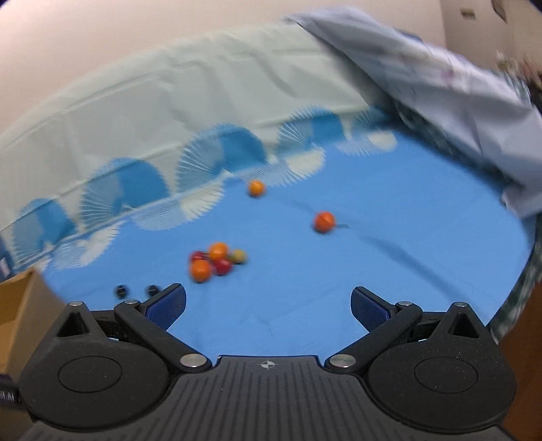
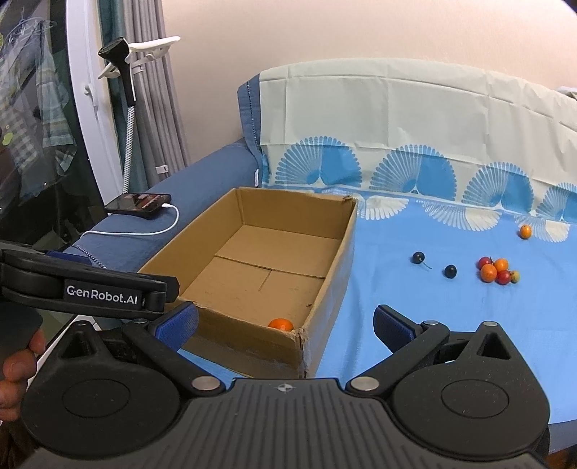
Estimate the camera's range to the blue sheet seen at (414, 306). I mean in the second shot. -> 440 mm.
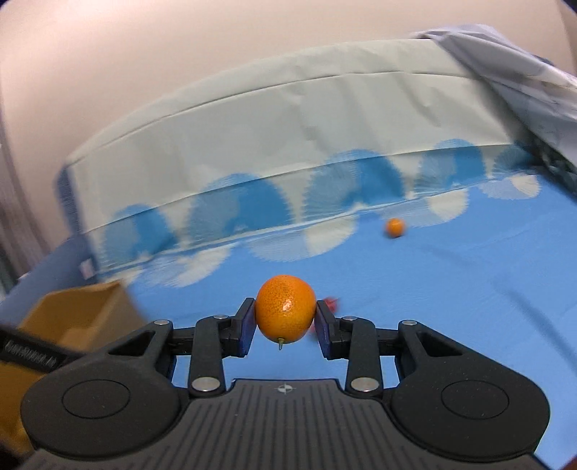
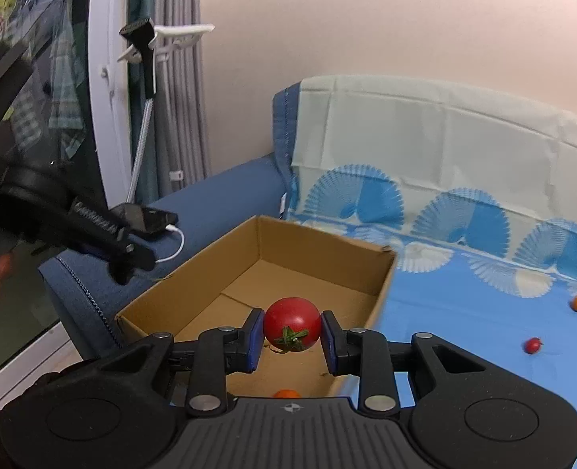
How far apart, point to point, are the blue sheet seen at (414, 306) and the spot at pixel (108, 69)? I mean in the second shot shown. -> The distance is about 1187 mm.
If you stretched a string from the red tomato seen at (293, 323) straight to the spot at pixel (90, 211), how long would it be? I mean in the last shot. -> 117 mm or so.
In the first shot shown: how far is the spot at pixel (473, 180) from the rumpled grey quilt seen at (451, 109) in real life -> Roughly 231 mm in a straight line.
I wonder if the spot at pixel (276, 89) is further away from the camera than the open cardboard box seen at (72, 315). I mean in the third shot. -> Yes.
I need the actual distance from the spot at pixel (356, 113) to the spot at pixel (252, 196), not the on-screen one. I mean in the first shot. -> About 499 mm.
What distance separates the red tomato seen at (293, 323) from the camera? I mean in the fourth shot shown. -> Around 124 mm.
